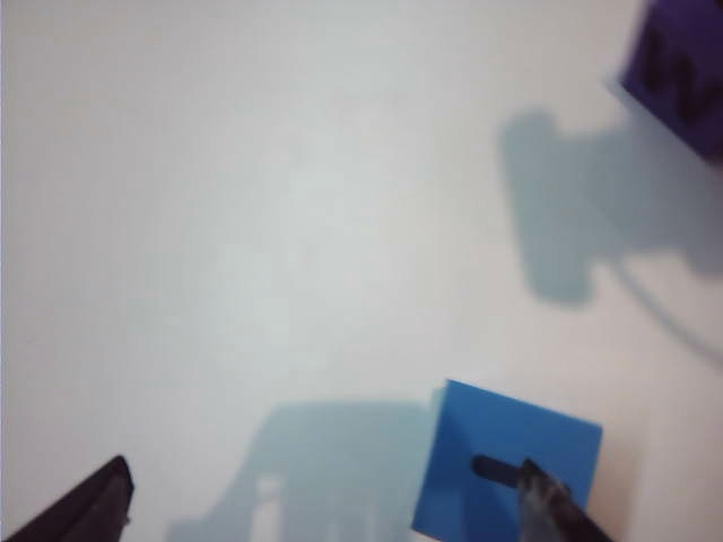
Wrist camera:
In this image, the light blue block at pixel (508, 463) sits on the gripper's right.
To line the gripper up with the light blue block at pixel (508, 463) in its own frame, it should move 0.053 metres right and 0.054 metres down.
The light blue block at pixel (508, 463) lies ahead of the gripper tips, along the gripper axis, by 0.050 metres.
